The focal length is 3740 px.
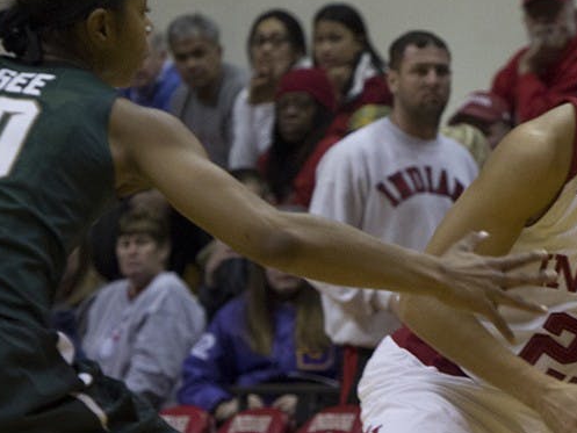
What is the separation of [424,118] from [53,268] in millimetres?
6852

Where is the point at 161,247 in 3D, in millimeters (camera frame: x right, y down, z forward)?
(-535, 133, 15830)

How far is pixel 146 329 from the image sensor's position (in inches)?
599

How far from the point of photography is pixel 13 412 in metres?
6.59

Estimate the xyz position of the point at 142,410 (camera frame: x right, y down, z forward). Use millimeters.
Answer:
(-272, 361, 6976)

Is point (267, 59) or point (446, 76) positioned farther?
point (267, 59)

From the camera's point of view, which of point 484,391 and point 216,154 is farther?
point 216,154

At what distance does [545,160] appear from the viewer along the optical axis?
803 cm

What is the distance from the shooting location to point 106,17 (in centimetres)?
729

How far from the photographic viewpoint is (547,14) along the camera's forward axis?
16613 mm

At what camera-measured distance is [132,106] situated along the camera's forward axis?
22.8ft

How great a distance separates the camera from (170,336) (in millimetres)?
15273

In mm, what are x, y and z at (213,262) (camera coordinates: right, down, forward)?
(-324, 200, 16085)

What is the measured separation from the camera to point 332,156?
536 inches

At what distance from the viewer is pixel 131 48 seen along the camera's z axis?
7398mm

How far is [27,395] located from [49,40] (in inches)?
38.1

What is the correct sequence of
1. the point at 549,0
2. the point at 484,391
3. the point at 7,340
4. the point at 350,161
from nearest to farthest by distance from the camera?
the point at 7,340 < the point at 484,391 < the point at 350,161 < the point at 549,0

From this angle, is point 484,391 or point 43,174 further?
point 484,391

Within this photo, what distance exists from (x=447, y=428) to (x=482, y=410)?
0.52 ft

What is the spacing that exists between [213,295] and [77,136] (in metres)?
9.17

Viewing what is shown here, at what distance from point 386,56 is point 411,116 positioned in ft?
23.9

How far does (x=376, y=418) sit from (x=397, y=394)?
2.9 inches

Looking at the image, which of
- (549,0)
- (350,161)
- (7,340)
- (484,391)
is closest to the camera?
(7,340)
